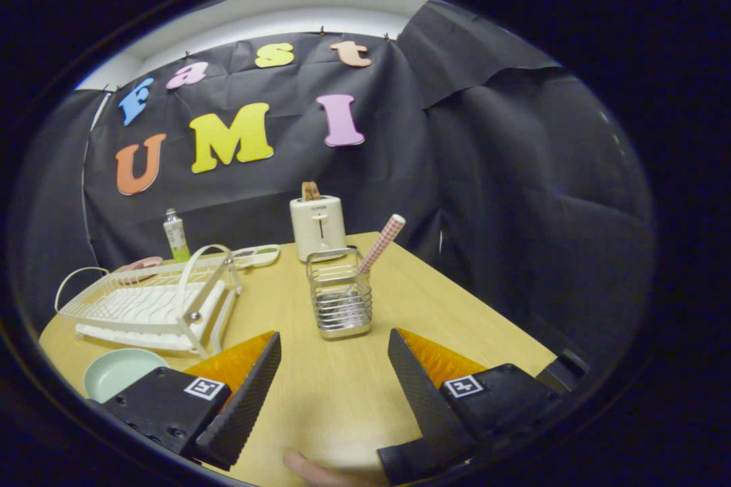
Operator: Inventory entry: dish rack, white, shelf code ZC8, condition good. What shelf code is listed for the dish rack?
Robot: ZC8
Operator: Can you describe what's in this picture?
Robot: A two-fingered gripper reaches over a wooden table holding a dish rack, a green dish, a bottle, a toaster and a wire utensil holder, with colorful letters on a black backdrop behind.
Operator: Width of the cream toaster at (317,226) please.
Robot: 0.117 metres.
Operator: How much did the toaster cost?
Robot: The photo can't tell me that.
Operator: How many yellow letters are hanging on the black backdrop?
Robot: Two.
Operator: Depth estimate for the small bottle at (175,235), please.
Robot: 0.525 metres.
